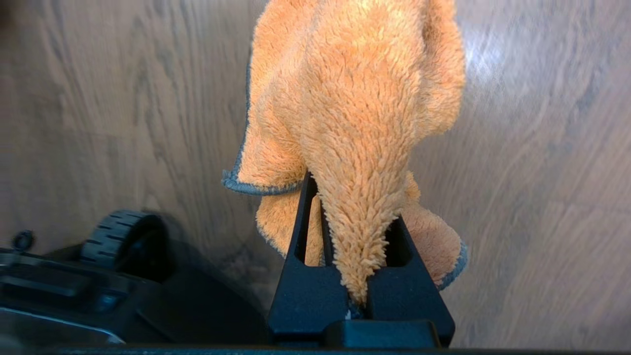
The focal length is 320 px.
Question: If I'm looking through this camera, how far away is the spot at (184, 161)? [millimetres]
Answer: 489

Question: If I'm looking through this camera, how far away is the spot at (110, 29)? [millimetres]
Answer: 426

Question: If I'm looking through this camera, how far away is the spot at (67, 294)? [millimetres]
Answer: 348

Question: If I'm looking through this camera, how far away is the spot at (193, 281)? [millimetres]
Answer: 484

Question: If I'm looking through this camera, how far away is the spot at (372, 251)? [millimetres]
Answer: 81

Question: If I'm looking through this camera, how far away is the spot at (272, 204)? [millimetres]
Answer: 133

